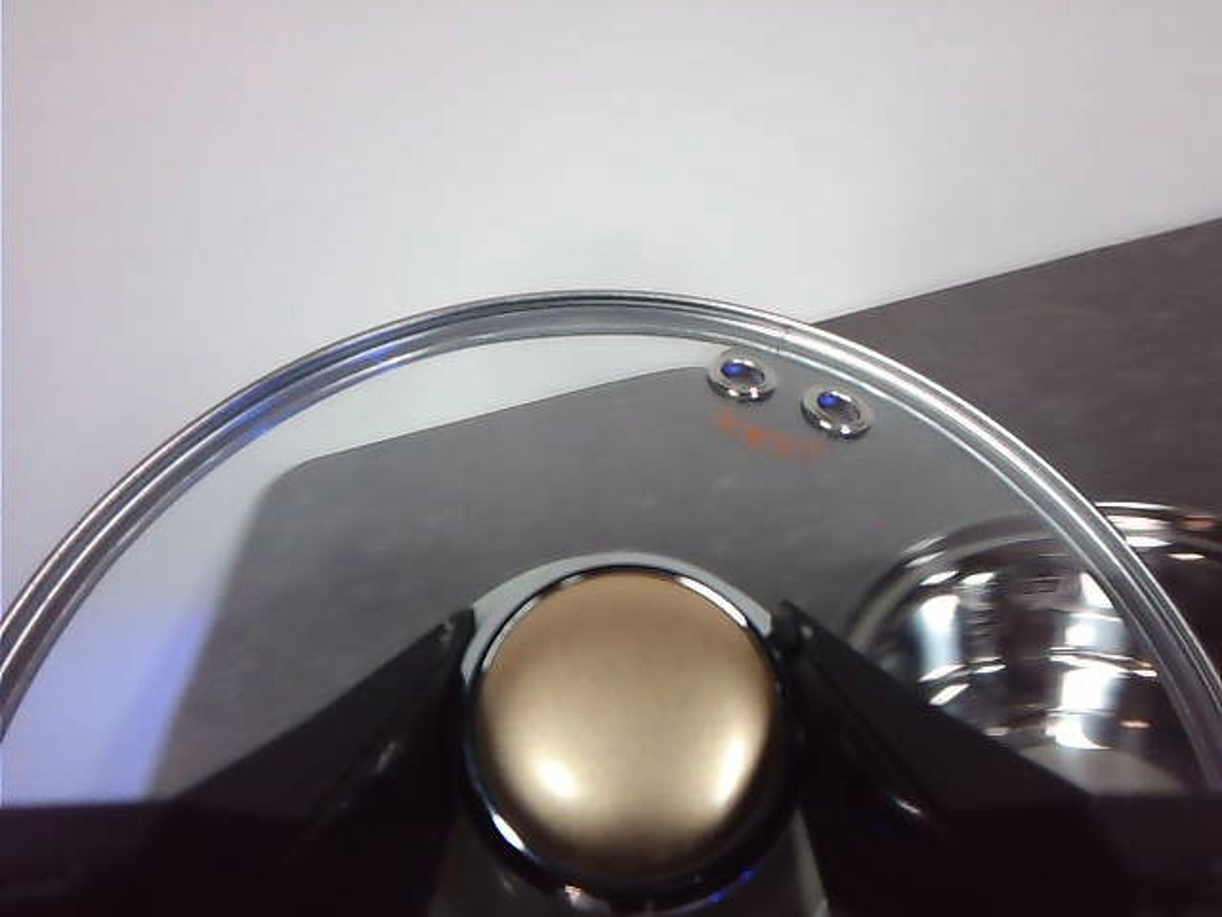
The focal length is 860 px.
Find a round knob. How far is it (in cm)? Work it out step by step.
Pixel: (625, 736)
Edge pixels: (474, 726), (774, 726)
Apparent size = 774 - 474 = 300 px
Physical size ≈ 3.6 cm
Distance from the camera = focal length * physical size / apparent size = 860 * 3.6 / 300 = 10.3 cm
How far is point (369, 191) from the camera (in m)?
0.711
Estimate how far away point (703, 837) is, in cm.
9.7
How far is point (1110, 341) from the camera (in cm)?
73.7
